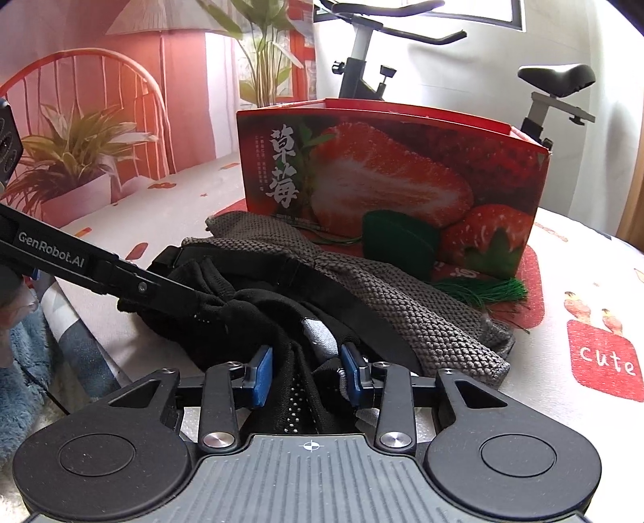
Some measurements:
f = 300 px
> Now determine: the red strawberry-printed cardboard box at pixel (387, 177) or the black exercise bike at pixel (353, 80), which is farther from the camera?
It's the black exercise bike.
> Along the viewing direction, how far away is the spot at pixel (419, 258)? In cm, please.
The camera is 22.4 centimeters from the spot at pixel (419, 258).
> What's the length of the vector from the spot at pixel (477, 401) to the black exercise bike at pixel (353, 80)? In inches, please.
Around 39.7 inches.
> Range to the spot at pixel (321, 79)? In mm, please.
The spot at pixel (321, 79) sits about 1096 millimeters away.
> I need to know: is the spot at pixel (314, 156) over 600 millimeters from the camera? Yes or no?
No
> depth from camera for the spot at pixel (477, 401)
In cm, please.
About 7.8 centimeters from the camera.
